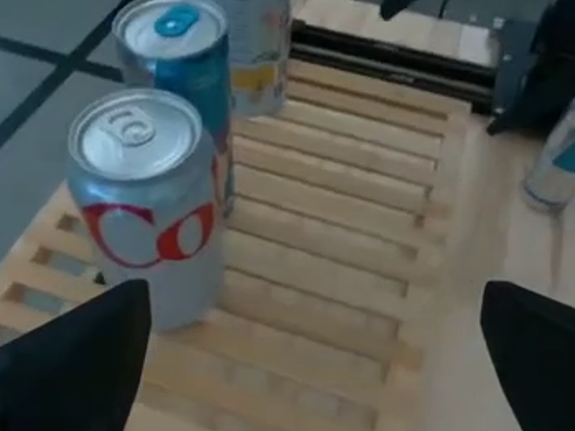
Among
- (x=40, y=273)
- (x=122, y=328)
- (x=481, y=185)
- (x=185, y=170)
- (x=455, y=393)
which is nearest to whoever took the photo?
(x=122, y=328)

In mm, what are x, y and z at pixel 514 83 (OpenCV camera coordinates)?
(285, -167, 672)

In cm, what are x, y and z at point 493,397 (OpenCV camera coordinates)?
(17.4, 15.4, 45.1)

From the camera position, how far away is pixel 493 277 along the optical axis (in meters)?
0.523

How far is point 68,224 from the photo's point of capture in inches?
13.44

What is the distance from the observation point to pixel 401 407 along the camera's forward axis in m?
0.277

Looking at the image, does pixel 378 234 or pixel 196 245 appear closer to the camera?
pixel 196 245

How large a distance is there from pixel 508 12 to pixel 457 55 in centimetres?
194.5

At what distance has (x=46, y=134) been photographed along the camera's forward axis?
71.37 inches

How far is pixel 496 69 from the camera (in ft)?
2.294

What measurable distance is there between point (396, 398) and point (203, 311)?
4.40 inches

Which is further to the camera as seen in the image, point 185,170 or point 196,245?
point 196,245

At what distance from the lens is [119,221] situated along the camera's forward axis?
0.213 meters

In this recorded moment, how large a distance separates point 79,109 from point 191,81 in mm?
1824

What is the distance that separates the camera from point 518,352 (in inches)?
3.74

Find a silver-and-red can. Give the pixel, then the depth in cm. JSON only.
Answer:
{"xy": [149, 204], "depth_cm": 20.7}

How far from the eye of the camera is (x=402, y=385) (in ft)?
0.930

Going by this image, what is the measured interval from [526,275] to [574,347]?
48.6cm
